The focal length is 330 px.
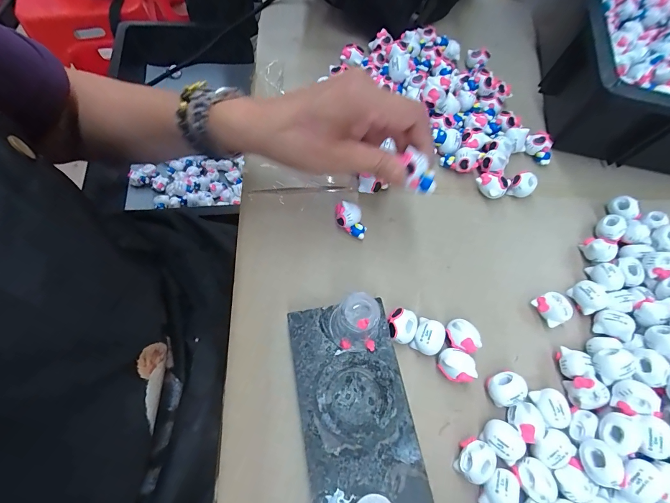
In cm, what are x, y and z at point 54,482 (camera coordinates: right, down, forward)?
(-12.4, 10.2, 14.8)

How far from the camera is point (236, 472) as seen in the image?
227mm

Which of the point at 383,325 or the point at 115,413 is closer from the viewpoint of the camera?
the point at 115,413

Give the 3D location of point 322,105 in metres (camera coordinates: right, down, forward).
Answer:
(-0.008, -0.091, 0.208)

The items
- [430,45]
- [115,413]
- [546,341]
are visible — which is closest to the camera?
[115,413]

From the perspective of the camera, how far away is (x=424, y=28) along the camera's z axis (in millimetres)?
399

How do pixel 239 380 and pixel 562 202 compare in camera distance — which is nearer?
pixel 239 380

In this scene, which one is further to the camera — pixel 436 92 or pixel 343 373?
pixel 436 92

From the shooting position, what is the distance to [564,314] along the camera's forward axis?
0.264 meters

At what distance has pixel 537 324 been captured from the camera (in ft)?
0.908

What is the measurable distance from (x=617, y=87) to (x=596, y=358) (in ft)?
0.762

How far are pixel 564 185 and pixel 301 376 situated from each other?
12.57 inches

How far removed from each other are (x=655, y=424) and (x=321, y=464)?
8.76 inches

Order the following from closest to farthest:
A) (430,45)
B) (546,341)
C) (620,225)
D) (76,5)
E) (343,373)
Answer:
1. (343,373)
2. (546,341)
3. (620,225)
4. (430,45)
5. (76,5)

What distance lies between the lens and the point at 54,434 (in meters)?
0.151

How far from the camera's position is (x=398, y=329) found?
24.9 cm

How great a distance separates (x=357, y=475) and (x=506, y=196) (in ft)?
0.894

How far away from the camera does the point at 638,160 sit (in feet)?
1.138

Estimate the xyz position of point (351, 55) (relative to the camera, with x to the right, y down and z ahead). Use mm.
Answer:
(19, -224, 380)

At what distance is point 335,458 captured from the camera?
211 millimetres

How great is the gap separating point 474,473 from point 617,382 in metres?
0.122

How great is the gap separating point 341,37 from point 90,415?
0.462m

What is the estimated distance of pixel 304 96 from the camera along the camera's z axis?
0.222 metres
